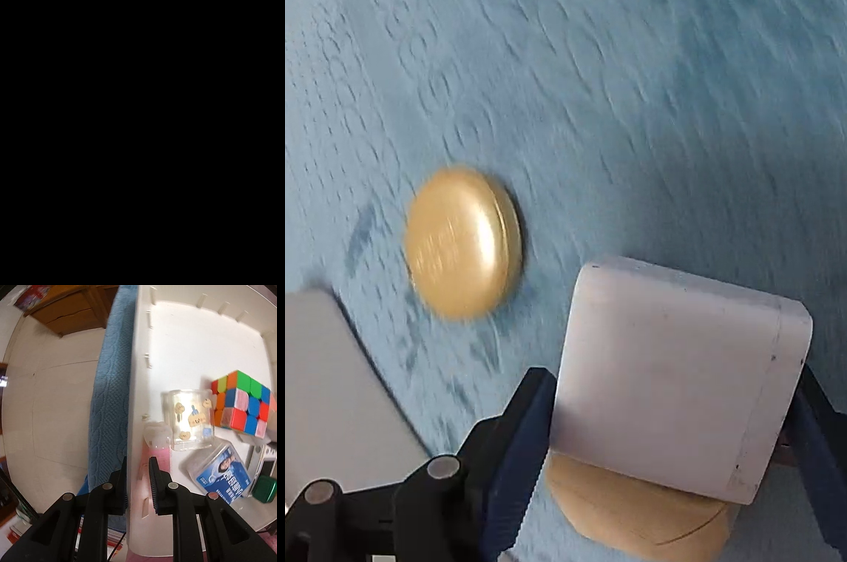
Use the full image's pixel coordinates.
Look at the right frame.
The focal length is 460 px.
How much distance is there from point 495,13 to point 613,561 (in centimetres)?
21.7

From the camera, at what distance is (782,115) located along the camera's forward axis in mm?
107

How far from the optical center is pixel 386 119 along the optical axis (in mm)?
191

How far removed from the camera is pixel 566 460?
0.115 m

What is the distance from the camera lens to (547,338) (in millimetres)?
156

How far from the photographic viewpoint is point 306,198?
0.238m

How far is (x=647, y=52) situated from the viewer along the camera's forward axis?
4.91 inches

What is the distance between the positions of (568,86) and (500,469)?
0.377ft

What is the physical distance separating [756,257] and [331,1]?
0.285m

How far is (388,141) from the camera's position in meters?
0.190

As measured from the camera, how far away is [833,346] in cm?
10.8

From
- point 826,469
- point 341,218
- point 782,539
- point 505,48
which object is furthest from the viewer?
point 341,218

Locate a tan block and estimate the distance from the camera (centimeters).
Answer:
(648, 519), 10.1 centimeters

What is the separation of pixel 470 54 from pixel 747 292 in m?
0.137

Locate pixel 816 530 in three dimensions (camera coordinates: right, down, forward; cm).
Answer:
(7.5, 8.3, 11.5)

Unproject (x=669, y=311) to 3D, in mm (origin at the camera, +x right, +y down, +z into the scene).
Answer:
(22, 7, 94)

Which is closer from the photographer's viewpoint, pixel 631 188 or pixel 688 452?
pixel 688 452
